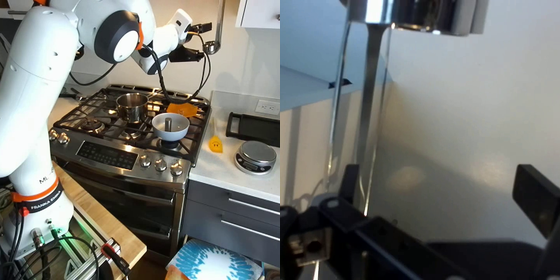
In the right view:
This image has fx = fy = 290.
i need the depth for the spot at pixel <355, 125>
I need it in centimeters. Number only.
36.4
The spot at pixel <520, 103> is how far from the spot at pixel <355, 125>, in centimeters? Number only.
22.2
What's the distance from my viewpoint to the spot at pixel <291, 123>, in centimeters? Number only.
23.0
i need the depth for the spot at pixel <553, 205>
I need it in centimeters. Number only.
13.4
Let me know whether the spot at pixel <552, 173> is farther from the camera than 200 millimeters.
yes
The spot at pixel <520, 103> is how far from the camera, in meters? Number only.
0.404
